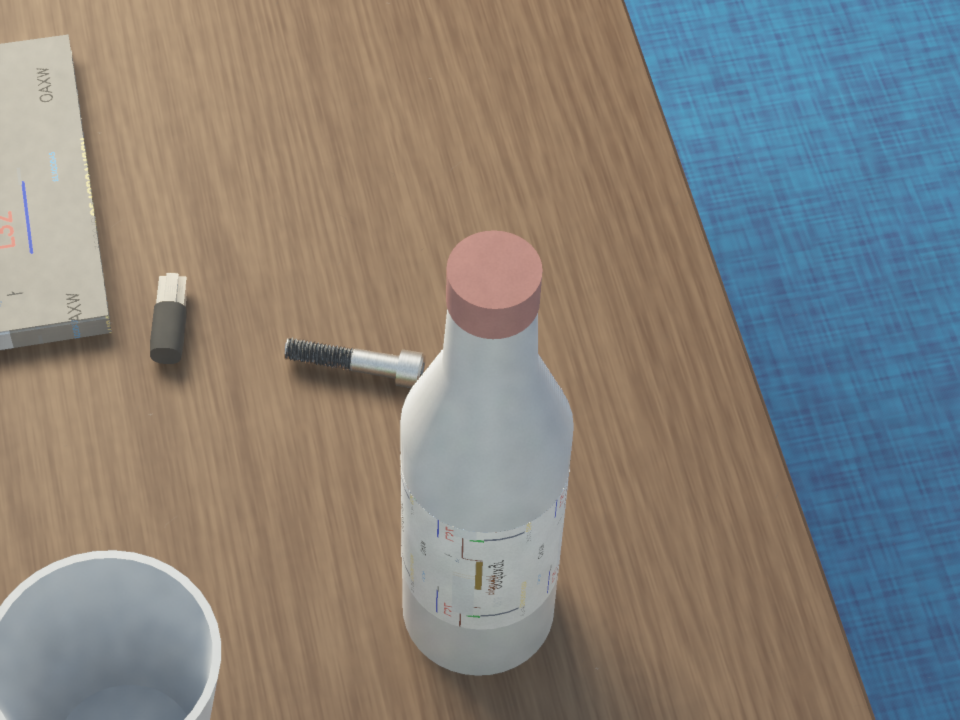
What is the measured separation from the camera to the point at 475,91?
3.497 ft

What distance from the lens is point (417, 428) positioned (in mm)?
791

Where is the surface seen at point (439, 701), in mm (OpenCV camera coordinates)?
(-16, 132, 900)

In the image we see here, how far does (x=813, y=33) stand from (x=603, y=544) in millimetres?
1355

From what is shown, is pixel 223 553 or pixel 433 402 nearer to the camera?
pixel 433 402

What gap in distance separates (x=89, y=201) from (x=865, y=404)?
3.604 ft

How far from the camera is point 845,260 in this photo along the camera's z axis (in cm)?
206.7

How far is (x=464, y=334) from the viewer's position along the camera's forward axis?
74.0 centimetres

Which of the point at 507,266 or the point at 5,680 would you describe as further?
the point at 5,680

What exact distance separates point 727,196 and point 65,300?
1.195m

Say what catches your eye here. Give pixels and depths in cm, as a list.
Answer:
- plug (169, 319): 97.8 cm
- bolt (359, 360): 97.0 cm

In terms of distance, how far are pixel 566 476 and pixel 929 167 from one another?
4.526 ft

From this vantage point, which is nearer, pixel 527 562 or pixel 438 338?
pixel 527 562

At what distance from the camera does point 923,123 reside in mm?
2154

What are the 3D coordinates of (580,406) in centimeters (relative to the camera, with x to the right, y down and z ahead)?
(4.2, 1.9, 97.5)

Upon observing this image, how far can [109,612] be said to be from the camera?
86.1 centimetres

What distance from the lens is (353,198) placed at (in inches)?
40.59

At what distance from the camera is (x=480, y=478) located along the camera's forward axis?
0.785m
